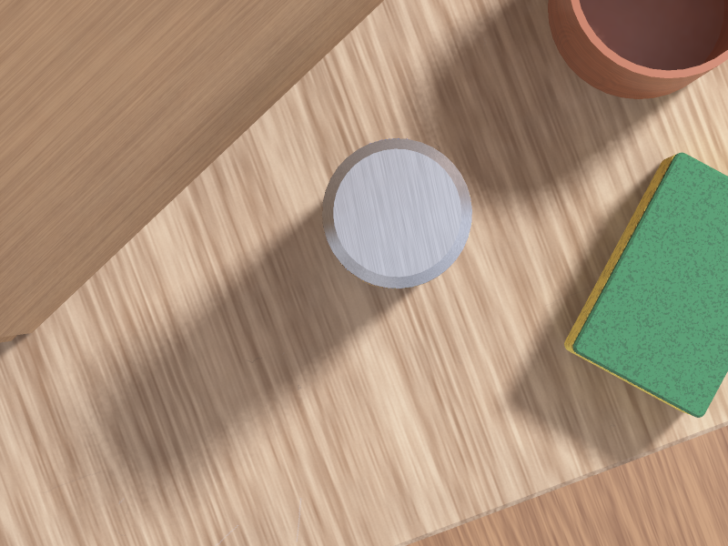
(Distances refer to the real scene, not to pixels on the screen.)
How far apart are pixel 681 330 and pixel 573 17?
0.13 meters

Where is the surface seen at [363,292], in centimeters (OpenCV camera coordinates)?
(0.0, 0.8, 79.8)

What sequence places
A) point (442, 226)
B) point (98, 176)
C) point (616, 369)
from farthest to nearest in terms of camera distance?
point (616, 369) > point (442, 226) > point (98, 176)

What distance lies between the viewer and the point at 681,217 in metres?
0.76

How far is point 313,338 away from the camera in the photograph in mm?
798

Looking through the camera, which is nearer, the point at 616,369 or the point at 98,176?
the point at 98,176

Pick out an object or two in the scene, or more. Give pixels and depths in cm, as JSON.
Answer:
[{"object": "can", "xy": [397, 213], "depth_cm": 66.4}]

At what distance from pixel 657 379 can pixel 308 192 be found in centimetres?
16.6

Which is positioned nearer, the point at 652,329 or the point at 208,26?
the point at 208,26

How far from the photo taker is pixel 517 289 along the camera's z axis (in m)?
0.80

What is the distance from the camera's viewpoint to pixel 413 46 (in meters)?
0.80

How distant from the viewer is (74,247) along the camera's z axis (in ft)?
2.24

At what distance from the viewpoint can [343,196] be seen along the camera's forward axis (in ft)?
2.18

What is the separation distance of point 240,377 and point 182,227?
0.07 meters

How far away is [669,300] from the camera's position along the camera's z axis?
75.9 cm

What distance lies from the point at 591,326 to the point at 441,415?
0.08 meters

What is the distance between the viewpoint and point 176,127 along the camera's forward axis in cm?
63.7

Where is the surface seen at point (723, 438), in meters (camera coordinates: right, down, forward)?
(0.285, 0.131, 1.497)
